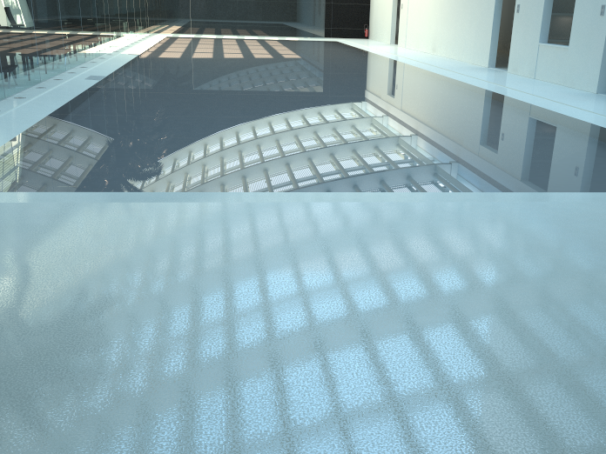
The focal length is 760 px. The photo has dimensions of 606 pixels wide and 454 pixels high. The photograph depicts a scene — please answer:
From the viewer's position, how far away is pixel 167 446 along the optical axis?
2.89 m

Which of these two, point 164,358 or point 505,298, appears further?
point 505,298

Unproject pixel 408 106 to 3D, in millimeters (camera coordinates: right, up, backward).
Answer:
(1951, 2177, -14386)

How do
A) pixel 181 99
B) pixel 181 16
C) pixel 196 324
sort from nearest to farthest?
pixel 196 324
pixel 181 99
pixel 181 16

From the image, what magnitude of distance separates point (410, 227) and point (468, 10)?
2221 centimetres

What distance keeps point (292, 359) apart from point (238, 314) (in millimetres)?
662

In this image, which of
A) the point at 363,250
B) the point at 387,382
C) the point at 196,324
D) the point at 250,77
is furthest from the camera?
the point at 250,77

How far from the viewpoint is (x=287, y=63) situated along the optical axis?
79.2 feet

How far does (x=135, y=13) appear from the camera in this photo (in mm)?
35347

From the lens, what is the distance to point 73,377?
3.46 m

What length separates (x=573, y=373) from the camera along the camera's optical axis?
358 cm

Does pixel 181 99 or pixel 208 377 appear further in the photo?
pixel 181 99

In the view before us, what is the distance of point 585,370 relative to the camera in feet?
11.9

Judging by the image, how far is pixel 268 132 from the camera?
1095 centimetres

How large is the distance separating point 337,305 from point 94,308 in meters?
1.38

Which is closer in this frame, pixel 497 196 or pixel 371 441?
pixel 371 441

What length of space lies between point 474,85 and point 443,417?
1663 centimetres

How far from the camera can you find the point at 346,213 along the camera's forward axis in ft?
21.3

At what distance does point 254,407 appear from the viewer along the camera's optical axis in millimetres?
3204

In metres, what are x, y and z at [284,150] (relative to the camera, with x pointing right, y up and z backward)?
(-0.23, 0.93, -9.63)

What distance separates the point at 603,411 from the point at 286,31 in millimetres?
40864

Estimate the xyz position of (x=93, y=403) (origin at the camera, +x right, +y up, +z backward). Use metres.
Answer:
(-0.90, -0.76, -3.21)

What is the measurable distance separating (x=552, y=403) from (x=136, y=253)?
10.1 ft
